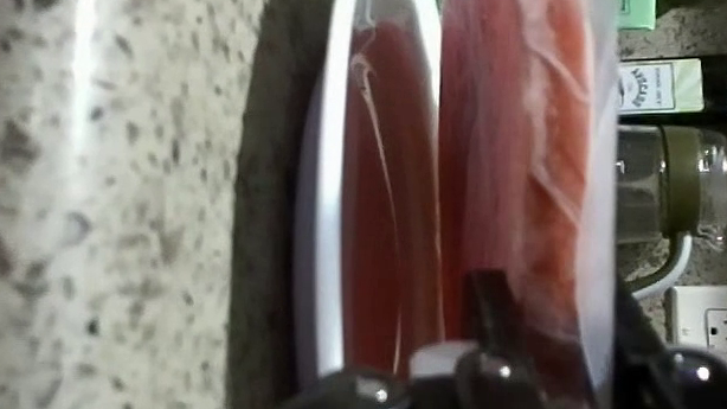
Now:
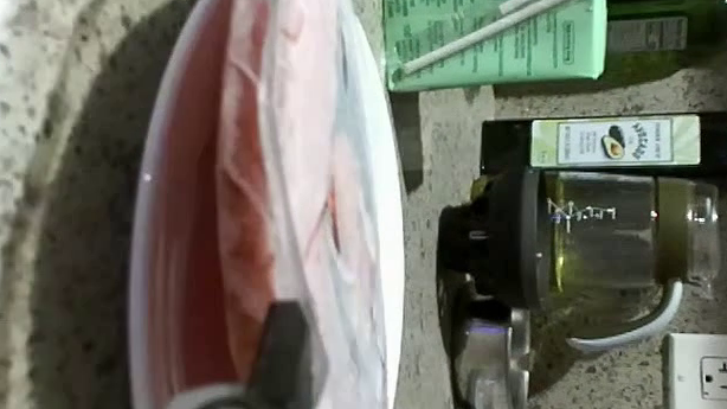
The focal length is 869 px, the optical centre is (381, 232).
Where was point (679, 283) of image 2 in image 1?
[688, 236]
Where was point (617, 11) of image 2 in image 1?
out of view
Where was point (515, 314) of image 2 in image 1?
hidden
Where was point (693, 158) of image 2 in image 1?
[695, 104]
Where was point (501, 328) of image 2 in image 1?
hidden
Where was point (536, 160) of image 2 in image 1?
hidden
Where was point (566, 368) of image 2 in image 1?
hidden
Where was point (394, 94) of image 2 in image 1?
hidden
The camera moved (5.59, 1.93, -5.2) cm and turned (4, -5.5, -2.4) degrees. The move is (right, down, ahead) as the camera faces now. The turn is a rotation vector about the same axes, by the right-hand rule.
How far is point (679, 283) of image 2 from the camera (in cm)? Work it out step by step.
In image 1: (688, 236)
Lens distortion: small
With the camera's turn undone = (688, 236) rotated by (-4, 5.5, 2.4) degrees = (785, 313)
Disparity in x = 785 - 679 = 106 px
Pixels from centre = 785 - 381 = 404 px
Depth = (focal length × move right - pixels from centre × move ahead) / disparity = (869 × 5.59 - 404 × (-5.2)) / 106 = (4857.71 - (-2100.8)) / 106 = 6958.51 / 106 = 65.6 cm
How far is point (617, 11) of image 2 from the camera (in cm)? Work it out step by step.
In image 1: out of view, so can't triangulate
Estimated depth ≈ 74.2 cm
